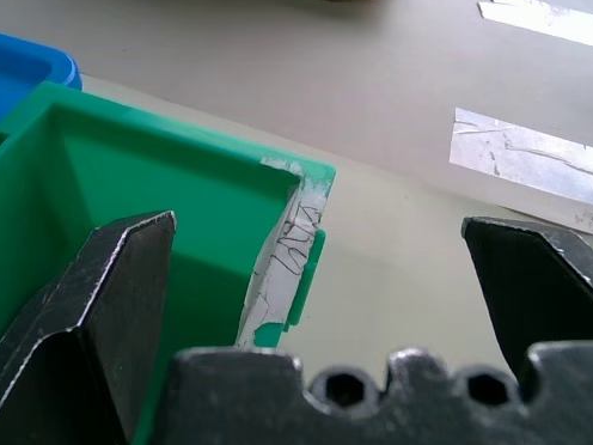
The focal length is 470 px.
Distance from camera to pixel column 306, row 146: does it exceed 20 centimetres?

Yes

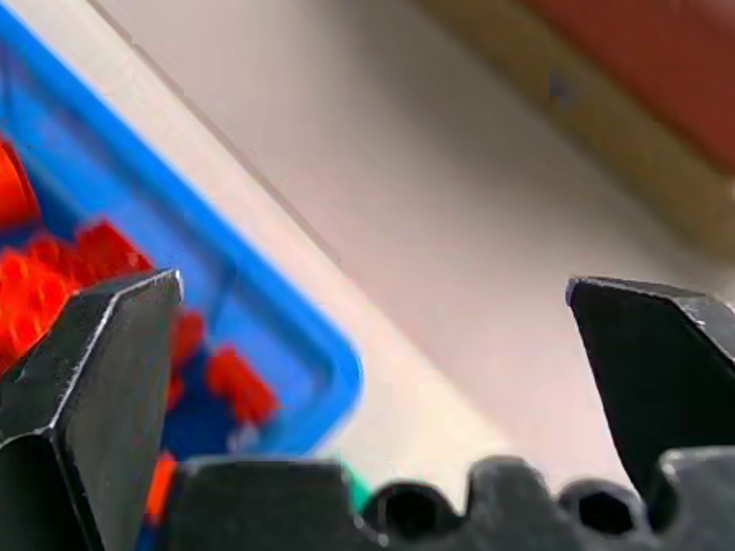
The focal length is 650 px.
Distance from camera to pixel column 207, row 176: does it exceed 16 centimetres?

Yes

